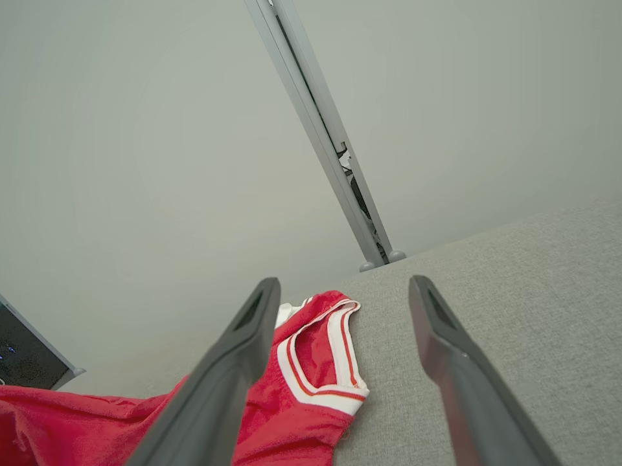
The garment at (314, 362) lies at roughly 28 cm from the camera.
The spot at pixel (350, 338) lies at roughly 28 cm from the camera.
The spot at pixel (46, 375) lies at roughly 132 cm from the camera.
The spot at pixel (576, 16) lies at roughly 46 cm from the camera.
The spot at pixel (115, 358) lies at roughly 94 cm from the camera.
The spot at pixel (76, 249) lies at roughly 80 cm from the camera.
